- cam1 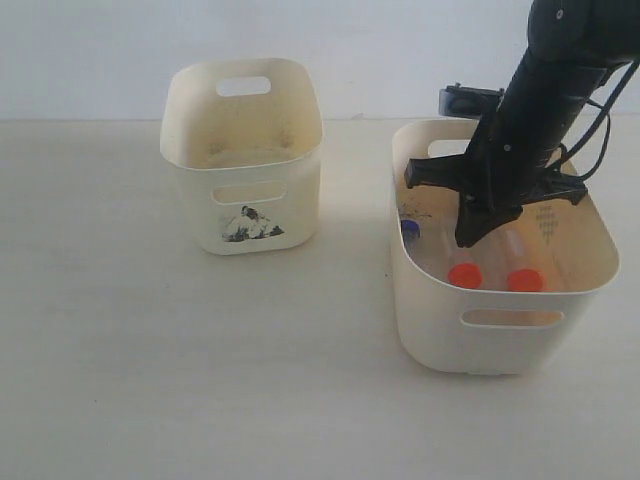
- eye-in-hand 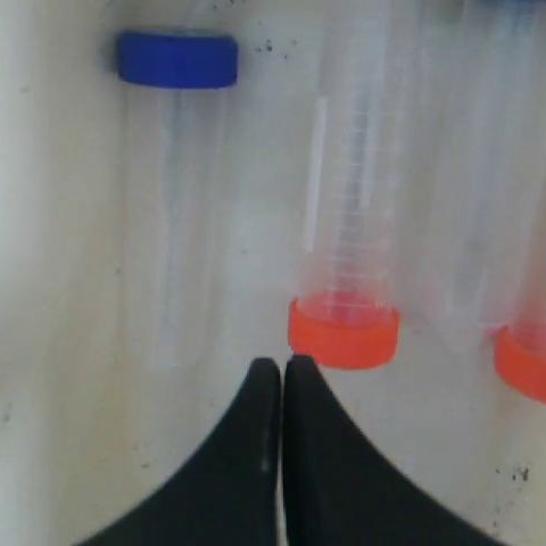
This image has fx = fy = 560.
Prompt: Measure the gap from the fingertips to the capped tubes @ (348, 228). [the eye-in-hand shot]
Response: 0.082 m

